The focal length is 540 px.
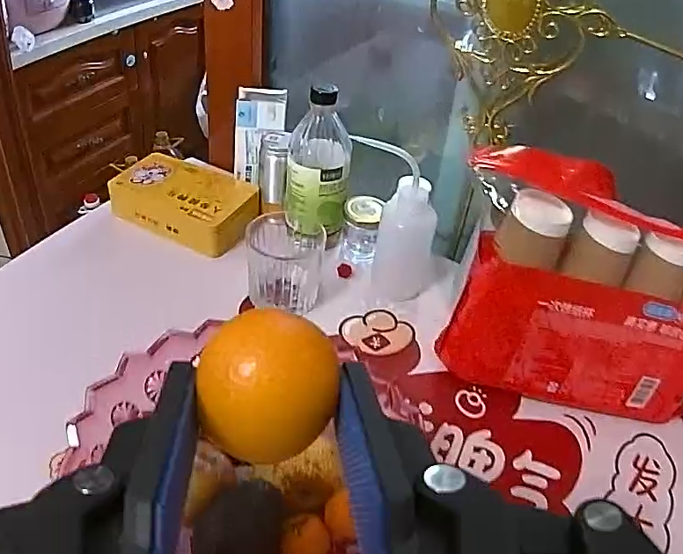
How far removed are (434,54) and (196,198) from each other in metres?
0.34

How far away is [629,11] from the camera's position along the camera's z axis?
17.45 inches

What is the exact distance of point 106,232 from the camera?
0.65m

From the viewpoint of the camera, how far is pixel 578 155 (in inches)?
22.02

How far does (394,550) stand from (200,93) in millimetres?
1948

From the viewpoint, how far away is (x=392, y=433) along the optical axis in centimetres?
10.2

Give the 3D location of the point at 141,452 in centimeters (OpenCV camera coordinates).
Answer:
(-3.4, 3.2, 8.7)

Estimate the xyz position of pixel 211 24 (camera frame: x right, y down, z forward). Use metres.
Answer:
(-0.167, -0.338, 0.647)

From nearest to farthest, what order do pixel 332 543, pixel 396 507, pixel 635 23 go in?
pixel 396 507
pixel 332 543
pixel 635 23

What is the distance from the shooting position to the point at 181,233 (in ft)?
2.08

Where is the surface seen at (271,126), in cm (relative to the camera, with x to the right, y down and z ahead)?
(-9.0, -19.8, 68.2)

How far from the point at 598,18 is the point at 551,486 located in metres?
0.46

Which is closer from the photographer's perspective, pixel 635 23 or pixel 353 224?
pixel 635 23

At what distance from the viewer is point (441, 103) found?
611 millimetres

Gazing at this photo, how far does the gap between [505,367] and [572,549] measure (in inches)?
17.57

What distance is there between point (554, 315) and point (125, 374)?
0.37 m

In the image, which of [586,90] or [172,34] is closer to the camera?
[586,90]

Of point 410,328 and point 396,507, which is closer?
point 396,507

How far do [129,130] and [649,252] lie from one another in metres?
1.61

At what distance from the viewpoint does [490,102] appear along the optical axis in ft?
1.90

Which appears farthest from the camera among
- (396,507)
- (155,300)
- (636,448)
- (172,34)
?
(172,34)

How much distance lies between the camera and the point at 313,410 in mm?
111

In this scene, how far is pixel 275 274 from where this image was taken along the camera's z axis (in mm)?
542
